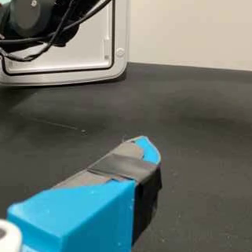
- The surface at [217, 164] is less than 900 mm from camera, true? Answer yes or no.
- Yes.
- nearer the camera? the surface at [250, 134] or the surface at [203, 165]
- The surface at [203, 165].
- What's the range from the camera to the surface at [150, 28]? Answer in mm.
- Approximately 788 mm.
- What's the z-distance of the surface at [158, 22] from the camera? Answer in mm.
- Approximately 780 mm.
